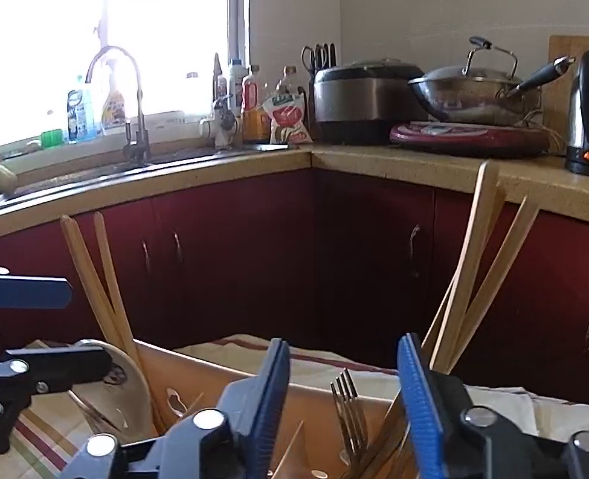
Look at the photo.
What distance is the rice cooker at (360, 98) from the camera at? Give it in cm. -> 88.0 centimetres
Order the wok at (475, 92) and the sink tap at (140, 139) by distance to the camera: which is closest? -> the wok
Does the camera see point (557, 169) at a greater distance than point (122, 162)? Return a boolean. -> false
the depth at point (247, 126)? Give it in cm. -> 117.3 centimetres
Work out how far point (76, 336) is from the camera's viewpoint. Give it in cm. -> 63.4 centimetres
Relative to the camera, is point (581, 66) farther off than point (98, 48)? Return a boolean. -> false
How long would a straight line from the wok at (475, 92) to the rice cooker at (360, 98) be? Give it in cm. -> 30.4 centimetres
